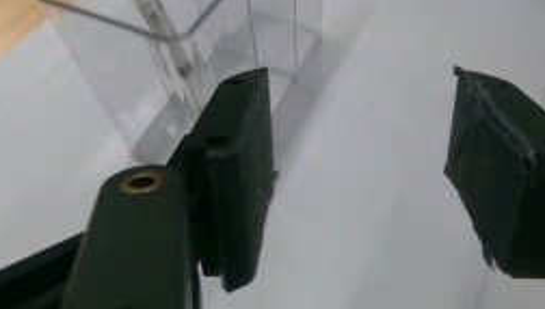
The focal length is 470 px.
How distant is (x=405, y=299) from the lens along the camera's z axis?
0.661 feet

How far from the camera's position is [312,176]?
24.1 centimetres

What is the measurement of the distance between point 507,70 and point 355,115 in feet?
0.329

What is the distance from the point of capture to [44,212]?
24.0 centimetres

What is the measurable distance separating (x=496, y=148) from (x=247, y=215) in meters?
0.051

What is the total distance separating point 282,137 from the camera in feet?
0.839

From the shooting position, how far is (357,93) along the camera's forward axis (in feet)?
0.881

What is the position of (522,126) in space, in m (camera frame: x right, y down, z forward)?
(0.047, -0.005, 0.084)

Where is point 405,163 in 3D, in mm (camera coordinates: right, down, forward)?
(70, 5, 240)

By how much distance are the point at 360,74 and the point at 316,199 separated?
0.088 m

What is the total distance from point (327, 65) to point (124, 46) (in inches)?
5.67

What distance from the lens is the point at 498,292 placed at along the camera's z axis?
0.652ft

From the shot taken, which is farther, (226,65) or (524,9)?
(524,9)

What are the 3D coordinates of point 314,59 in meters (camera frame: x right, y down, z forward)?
(0.026, -0.058, 0.286)

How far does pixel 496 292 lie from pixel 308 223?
9.1cm

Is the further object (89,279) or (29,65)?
(29,65)

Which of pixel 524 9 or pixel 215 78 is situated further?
pixel 524 9

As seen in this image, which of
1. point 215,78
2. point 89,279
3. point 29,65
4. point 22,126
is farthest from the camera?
point 29,65

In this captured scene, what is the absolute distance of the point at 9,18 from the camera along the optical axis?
0.354 m

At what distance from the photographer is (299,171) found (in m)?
0.242

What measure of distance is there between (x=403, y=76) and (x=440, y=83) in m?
0.022

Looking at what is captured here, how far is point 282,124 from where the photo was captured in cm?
26.1

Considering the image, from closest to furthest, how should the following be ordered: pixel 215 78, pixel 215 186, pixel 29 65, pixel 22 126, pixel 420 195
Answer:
pixel 215 186
pixel 215 78
pixel 420 195
pixel 22 126
pixel 29 65
